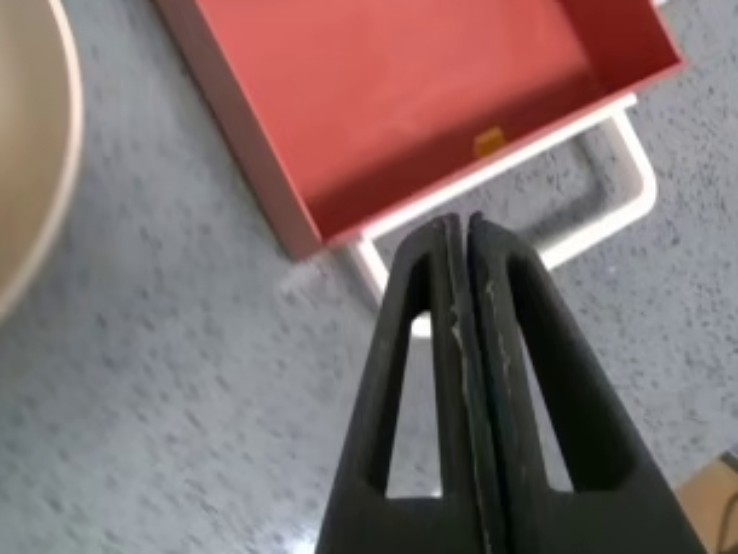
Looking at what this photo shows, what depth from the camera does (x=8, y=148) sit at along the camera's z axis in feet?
0.948

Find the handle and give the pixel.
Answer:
[606, 209]

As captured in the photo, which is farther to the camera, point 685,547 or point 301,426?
point 301,426

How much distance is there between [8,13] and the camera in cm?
27.0

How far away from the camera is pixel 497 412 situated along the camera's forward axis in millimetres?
90

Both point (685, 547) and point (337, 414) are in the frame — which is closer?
point (685, 547)

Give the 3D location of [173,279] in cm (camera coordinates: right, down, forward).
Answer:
(-8.3, 0.1, 33.6)

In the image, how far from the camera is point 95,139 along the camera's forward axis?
33.7cm

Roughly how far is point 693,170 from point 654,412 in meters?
0.133

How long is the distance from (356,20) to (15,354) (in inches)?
8.31

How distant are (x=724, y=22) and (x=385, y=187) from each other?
0.764 feet

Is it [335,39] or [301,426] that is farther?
[335,39]

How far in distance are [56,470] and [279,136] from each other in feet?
0.552

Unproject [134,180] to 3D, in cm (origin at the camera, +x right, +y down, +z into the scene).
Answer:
(-10.0, -4.1, 33.8)

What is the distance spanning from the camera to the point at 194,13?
0.995 ft

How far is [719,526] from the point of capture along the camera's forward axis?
4.237 ft

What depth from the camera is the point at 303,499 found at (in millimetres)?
337

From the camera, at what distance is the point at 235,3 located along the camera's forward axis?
0.352 metres
